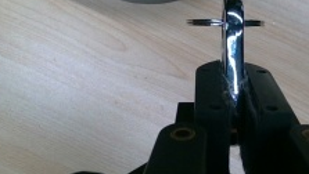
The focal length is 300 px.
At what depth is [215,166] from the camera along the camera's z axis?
80 mm

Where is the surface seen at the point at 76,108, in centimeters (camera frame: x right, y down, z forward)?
(-5.7, 1.6, 24.1)

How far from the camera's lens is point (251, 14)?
20.5 cm

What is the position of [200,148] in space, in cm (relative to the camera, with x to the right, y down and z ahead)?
(1.1, 1.4, 6.9)

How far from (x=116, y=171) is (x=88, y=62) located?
0.086 m

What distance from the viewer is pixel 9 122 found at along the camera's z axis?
0.254 metres

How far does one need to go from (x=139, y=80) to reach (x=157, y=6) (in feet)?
0.184

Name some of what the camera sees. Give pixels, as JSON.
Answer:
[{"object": "shiny metal key ring", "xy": [232, 41]}]

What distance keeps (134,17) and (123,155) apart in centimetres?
10.5

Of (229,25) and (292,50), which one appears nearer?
(229,25)

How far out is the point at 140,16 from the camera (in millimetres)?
221

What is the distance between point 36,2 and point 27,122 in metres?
0.091

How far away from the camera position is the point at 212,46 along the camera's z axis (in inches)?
8.43

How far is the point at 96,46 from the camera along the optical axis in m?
0.231

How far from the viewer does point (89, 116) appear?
0.787 ft

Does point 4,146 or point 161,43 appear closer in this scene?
point 161,43

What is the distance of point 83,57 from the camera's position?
0.769 ft
